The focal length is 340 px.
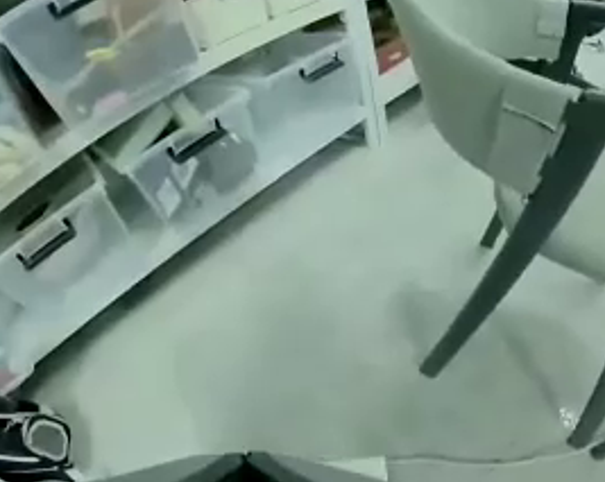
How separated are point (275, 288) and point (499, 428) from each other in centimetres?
68.2

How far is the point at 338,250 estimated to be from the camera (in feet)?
3.497

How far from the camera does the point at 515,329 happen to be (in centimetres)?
74.6

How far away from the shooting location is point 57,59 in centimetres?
58.1

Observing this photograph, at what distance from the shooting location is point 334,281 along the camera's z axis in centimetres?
98.1

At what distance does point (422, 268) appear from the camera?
943mm

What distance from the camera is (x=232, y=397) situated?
77.8 centimetres

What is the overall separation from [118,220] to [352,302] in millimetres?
677

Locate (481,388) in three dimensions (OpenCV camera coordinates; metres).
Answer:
(0.396, 0.305, 0.670)

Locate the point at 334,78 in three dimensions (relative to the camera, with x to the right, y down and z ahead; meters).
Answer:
(0.116, -0.554, 1.134)

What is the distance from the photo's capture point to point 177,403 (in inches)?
31.11

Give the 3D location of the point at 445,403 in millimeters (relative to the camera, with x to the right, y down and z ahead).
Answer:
(313, 337, 664)

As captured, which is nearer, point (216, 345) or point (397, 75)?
point (216, 345)

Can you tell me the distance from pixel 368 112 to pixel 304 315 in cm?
89.0

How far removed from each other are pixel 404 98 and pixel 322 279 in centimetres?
120.5

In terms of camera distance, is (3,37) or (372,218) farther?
(372,218)

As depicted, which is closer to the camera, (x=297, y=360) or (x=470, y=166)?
(x=297, y=360)

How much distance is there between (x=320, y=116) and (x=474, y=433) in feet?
3.457

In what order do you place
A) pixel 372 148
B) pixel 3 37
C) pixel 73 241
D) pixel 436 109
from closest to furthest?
pixel 436 109 → pixel 3 37 → pixel 73 241 → pixel 372 148

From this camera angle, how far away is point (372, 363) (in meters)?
0.772

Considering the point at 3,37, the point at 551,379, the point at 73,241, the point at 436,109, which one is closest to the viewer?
the point at 436,109

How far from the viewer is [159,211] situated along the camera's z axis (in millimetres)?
959

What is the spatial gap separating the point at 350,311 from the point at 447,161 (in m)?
0.734
